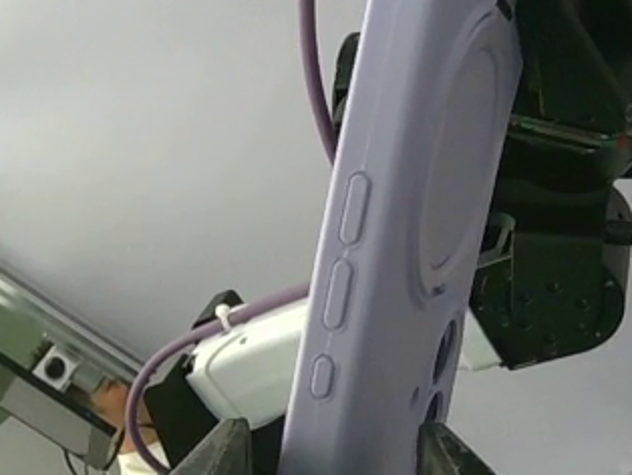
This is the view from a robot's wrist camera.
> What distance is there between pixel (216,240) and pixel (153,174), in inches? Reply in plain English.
The direct distance between pixel (216,240) and pixel (153,174) works out to 3.6 in.
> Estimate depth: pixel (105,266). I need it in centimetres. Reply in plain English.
The range from the camera to pixel (105,266) is 87.0 cm.
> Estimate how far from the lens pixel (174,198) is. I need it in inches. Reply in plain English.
Measured from the camera, pixel (174,198) is 32.1 in away.
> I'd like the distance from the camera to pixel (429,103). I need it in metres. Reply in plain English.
Seen from the camera, pixel (429,103) lies at a depth of 0.131 m.
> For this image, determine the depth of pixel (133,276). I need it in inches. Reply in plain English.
From where the picture was taken, pixel (133,276) is about 34.1 in away.
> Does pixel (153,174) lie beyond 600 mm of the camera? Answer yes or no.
Yes
